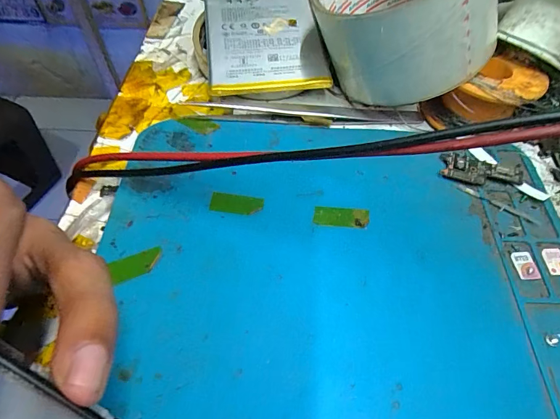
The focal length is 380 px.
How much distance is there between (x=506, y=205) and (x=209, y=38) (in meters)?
0.178

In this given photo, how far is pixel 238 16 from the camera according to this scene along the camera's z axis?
0.710 ft

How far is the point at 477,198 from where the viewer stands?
0.171m

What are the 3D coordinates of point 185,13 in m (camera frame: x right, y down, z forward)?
(-0.064, -0.134, 0.260)

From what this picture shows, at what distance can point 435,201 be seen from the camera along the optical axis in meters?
0.170

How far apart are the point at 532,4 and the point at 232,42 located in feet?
0.500

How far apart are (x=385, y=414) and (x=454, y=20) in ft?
0.497

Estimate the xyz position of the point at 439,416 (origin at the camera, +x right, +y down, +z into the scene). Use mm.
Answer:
(52, 68, 121)

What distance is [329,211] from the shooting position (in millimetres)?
164

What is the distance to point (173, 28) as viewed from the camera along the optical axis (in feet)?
0.820

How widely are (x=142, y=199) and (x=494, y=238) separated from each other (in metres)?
0.154

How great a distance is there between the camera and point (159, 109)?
0.664 feet

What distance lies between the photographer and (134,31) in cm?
137.8

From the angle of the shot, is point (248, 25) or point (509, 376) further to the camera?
point (248, 25)

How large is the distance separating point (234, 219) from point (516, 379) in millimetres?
121

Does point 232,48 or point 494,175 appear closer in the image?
point 494,175

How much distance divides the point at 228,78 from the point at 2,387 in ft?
0.526

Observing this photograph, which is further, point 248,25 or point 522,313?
point 248,25

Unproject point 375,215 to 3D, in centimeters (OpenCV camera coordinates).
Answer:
(4.2, 0.3, 16.4)

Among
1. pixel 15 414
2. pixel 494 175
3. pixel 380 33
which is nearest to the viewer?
pixel 15 414

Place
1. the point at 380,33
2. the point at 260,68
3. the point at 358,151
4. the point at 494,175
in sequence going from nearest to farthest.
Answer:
the point at 358,151 < the point at 380,33 < the point at 494,175 < the point at 260,68

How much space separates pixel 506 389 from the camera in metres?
0.125

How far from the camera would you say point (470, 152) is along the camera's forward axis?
0.593ft
